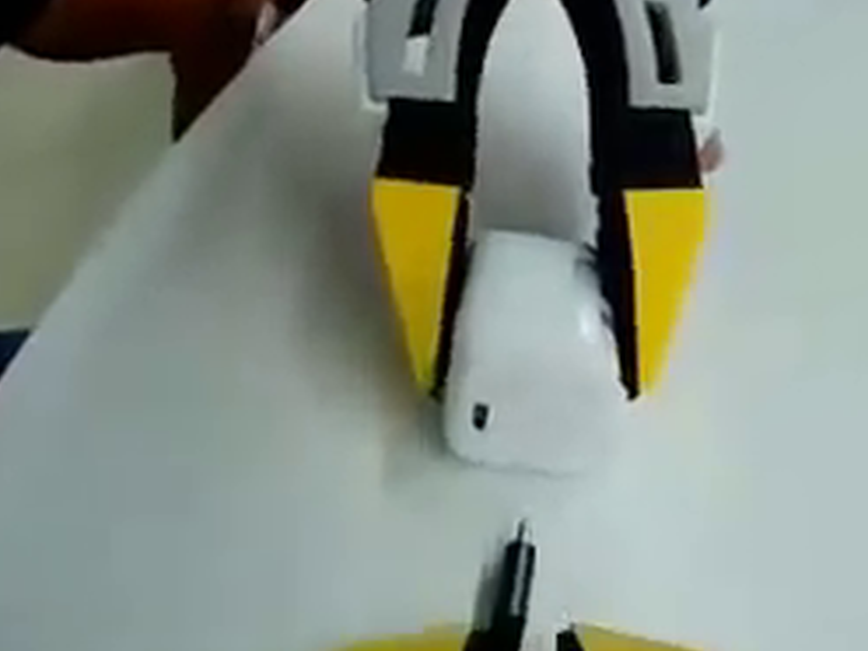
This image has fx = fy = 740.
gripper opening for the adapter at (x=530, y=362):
0.04 metres
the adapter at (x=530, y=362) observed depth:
0.16 metres
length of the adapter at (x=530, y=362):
0.06 metres
